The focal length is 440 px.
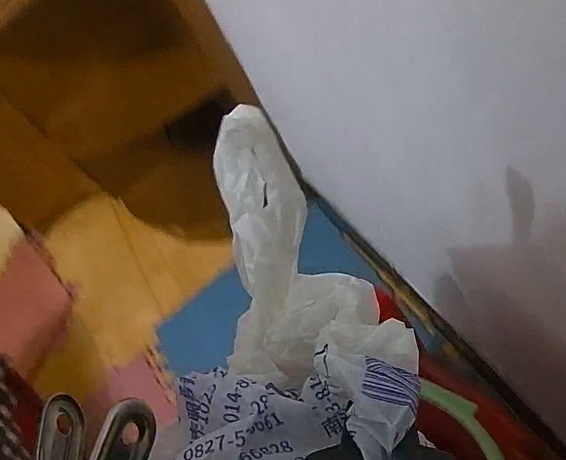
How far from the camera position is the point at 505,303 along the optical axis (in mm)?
419

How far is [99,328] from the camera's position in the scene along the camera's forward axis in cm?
119.8

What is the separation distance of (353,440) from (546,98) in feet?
0.60

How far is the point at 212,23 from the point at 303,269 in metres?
0.57

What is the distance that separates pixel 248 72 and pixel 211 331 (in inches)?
23.37

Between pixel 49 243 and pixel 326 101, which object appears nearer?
pixel 326 101

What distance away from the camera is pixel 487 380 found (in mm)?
722

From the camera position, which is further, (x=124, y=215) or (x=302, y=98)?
(x=124, y=215)

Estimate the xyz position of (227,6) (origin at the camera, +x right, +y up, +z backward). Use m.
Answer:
(-0.090, 0.309, -0.558)

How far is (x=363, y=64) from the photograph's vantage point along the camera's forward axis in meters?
0.34

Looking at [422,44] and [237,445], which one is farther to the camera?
[422,44]

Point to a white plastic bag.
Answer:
(267, 263)

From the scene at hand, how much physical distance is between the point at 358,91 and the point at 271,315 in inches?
11.89

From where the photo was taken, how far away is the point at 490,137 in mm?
254

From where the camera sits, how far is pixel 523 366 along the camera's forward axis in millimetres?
490

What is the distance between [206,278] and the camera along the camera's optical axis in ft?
3.66

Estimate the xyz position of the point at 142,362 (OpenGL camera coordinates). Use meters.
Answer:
(-0.375, -0.323, -1.071)

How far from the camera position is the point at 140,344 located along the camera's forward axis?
1.10m
